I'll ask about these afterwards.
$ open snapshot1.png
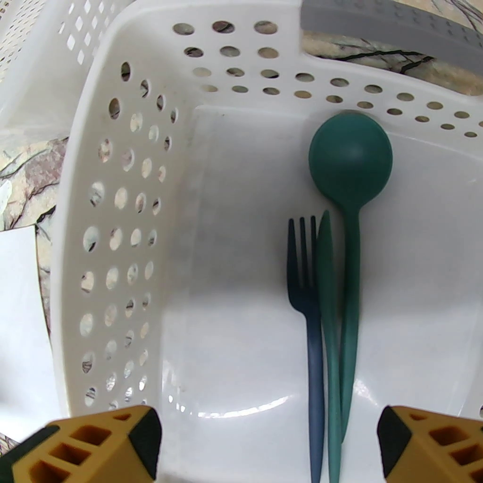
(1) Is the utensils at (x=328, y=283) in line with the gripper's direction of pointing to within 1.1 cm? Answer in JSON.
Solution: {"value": false}
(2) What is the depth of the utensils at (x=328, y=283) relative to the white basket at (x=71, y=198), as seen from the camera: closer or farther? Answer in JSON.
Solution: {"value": "farther"}
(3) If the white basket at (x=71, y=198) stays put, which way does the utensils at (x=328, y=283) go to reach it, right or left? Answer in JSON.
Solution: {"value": "left"}
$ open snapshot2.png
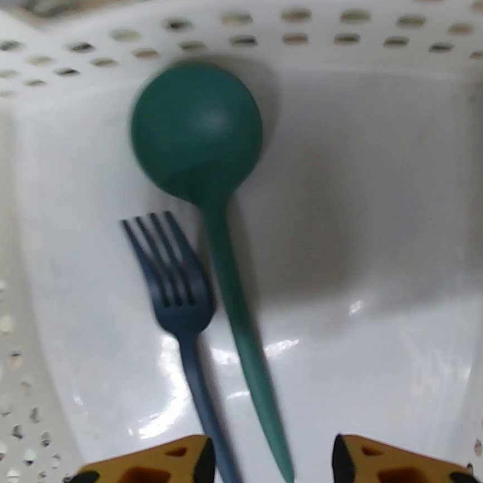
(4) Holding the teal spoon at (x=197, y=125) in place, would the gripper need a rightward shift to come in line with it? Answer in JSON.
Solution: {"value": false}
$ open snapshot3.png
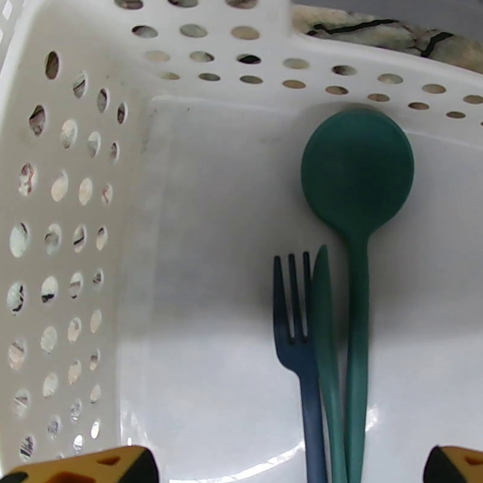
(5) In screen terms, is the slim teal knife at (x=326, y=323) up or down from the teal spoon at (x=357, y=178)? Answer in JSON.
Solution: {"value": "down"}
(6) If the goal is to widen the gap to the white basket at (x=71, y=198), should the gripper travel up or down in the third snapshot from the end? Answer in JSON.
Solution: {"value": "down"}
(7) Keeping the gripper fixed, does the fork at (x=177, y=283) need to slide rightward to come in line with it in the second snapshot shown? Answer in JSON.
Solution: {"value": true}
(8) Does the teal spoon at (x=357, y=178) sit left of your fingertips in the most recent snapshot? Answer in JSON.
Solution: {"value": false}
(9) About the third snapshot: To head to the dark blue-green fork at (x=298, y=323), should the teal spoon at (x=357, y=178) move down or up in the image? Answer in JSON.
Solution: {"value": "down"}
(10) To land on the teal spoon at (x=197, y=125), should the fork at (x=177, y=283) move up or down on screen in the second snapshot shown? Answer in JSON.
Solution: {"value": "up"}
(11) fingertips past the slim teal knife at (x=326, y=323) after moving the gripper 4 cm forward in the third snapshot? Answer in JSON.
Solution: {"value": false}
